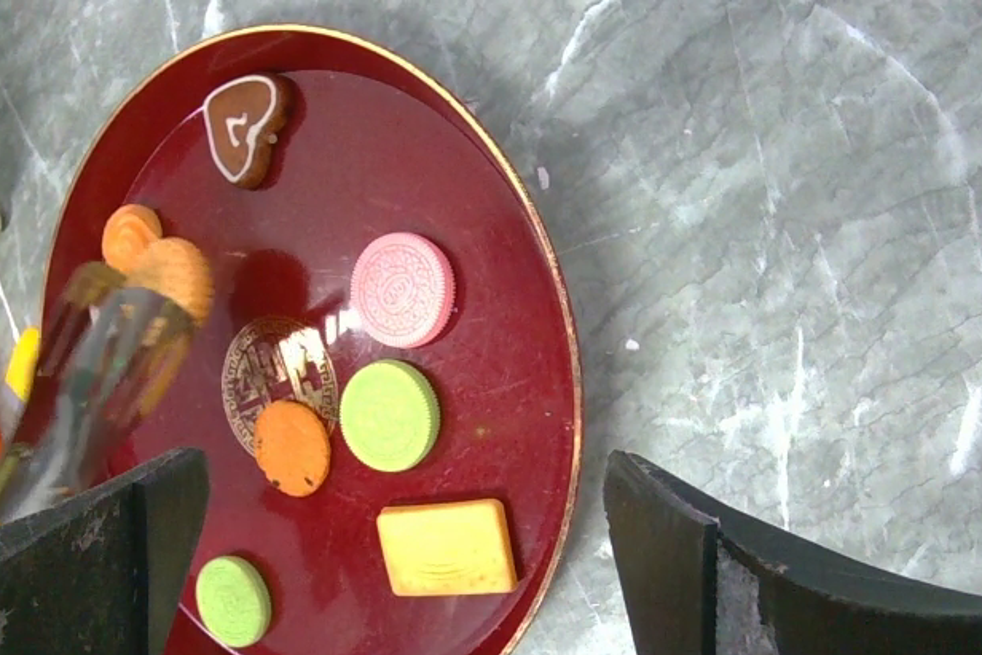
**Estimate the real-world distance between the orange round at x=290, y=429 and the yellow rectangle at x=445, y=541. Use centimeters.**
8.7 centimeters

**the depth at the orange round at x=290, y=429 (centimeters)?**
30.6 centimeters

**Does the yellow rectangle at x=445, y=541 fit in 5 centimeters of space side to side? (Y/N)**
Y

